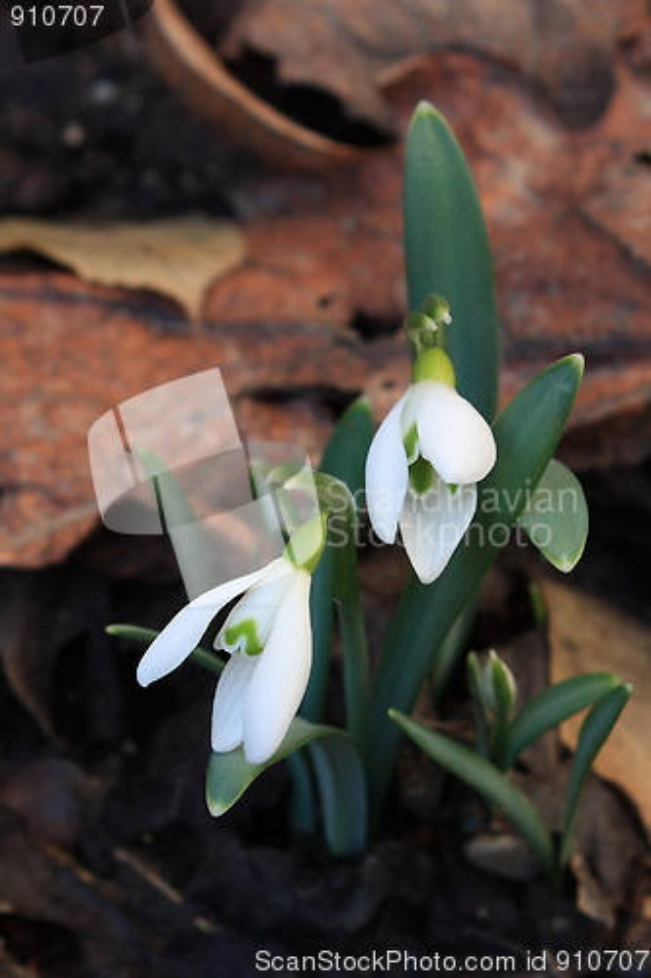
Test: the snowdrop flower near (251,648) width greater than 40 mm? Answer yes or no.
No
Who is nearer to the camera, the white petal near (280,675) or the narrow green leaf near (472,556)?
Out of the white petal near (280,675) and the narrow green leaf near (472,556), closest to the camera is the white petal.
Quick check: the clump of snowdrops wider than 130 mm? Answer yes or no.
No
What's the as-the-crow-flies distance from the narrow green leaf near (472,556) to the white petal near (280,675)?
From the narrow green leaf near (472,556) to the white petal near (280,675) it is 51 mm.
